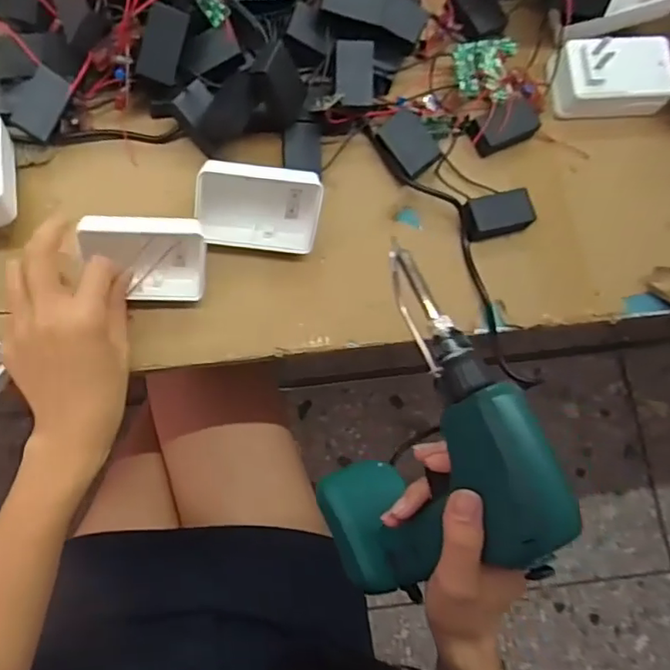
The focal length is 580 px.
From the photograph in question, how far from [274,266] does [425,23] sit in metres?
0.231

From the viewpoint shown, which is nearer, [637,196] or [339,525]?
[339,525]

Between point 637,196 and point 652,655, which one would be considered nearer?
point 637,196

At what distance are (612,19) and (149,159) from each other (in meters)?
0.381

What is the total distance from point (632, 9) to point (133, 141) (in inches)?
15.97

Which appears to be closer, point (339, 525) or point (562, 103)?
point (339, 525)

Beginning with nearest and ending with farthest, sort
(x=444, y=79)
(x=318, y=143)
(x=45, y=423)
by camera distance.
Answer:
1. (x=45, y=423)
2. (x=318, y=143)
3. (x=444, y=79)

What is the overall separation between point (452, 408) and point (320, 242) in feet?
0.641

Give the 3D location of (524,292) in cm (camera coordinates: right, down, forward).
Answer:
(13.7, -2.8, 48.7)

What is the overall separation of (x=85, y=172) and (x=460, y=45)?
0.322 m

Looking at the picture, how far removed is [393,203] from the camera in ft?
1.595

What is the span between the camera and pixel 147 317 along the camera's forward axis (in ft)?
1.390

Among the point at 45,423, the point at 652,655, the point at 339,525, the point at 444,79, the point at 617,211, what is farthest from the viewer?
the point at 652,655

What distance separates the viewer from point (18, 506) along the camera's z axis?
337mm

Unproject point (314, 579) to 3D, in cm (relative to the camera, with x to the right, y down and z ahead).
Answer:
(-2.3, 23.8, 54.3)

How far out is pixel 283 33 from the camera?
1.561 feet

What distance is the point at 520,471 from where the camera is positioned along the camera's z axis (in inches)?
11.73

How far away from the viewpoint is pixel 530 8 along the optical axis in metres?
0.548

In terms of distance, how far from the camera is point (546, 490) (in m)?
0.294

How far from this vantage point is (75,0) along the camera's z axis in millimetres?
407

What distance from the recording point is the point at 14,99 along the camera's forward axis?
0.414 meters

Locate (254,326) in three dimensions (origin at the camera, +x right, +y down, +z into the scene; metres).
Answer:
(-0.066, -0.005, 0.444)

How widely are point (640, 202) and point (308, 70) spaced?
12.12 inches
